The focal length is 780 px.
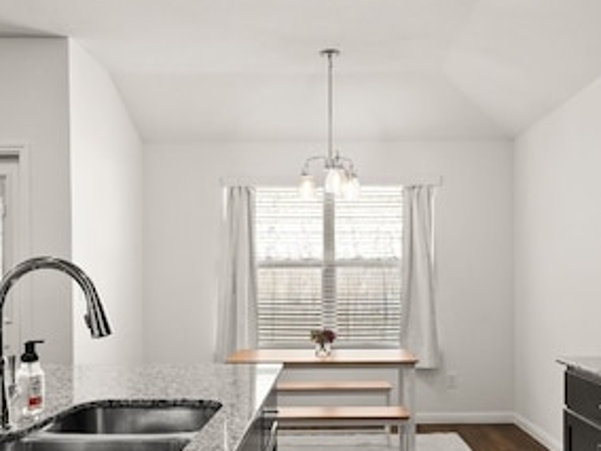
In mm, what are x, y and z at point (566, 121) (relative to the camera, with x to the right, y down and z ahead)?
(1770, -684, 5230)

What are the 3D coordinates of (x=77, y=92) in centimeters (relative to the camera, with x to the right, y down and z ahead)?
(-136, -80, 492)

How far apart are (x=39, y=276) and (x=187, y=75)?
1.96 metres

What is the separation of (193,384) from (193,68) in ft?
11.9

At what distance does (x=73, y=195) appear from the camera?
474 cm

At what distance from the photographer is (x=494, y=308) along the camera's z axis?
6.57 meters

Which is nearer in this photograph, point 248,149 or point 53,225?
point 53,225

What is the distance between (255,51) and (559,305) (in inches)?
105

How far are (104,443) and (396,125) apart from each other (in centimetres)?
512

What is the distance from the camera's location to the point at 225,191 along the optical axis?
6.71 m

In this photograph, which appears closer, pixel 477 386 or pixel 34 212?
pixel 34 212

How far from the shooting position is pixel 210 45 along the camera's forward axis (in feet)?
16.6

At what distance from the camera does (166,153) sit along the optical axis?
678 centimetres

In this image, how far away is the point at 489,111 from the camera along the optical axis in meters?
6.19

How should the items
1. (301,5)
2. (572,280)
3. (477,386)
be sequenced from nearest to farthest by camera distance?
(301,5) < (572,280) < (477,386)

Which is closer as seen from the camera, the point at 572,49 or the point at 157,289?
the point at 572,49

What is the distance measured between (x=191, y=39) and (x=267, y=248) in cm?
227

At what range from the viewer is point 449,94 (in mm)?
6075

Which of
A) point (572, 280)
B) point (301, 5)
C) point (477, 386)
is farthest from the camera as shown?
point (477, 386)

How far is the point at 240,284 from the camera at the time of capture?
21.6 ft

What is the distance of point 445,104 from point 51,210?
3117 millimetres

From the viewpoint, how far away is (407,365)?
182 inches

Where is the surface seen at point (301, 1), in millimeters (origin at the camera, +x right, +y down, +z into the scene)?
(10, -1174, 4248)
